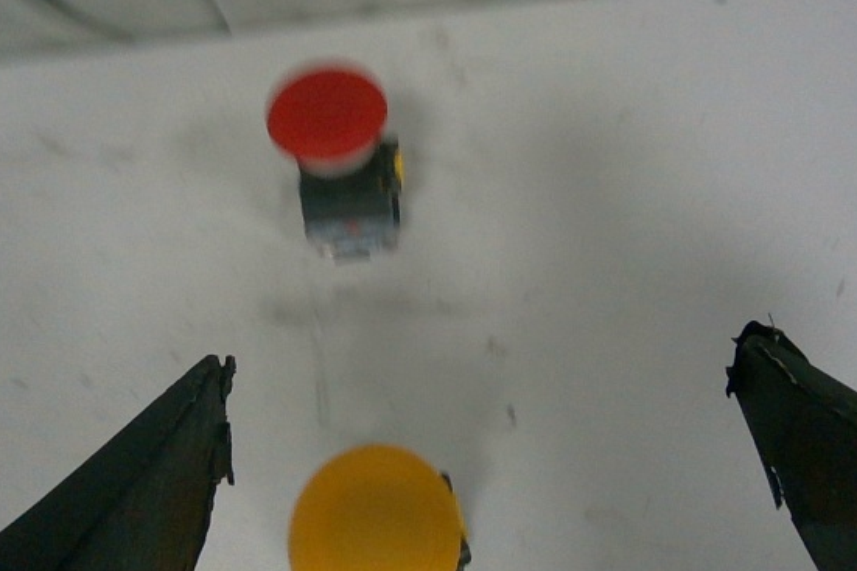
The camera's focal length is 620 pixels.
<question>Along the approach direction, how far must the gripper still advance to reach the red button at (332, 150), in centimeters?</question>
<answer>~8.7 cm</answer>
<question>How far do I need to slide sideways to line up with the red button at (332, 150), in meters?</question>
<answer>0.029 m to the left</answer>
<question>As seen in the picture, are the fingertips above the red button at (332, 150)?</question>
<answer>no</answer>
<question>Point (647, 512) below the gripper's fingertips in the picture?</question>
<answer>yes</answer>
